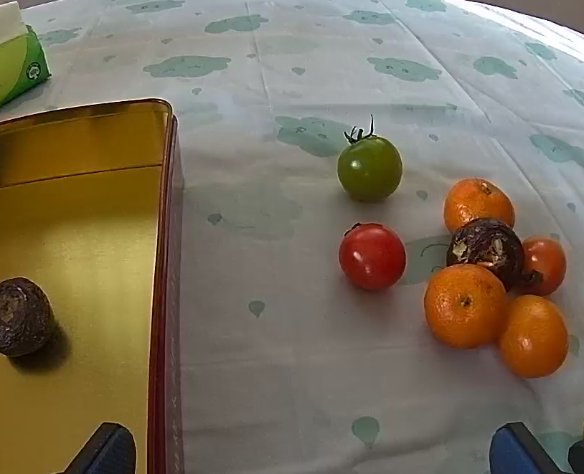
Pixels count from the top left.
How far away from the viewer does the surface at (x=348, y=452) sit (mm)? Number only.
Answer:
158
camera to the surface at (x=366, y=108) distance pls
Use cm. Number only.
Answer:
31.9
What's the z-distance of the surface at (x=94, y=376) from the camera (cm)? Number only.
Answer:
17.0
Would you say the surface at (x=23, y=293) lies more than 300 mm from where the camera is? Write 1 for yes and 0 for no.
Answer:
0
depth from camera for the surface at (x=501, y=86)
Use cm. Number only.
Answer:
38.2
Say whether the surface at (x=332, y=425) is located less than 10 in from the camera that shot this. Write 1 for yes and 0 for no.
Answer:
1
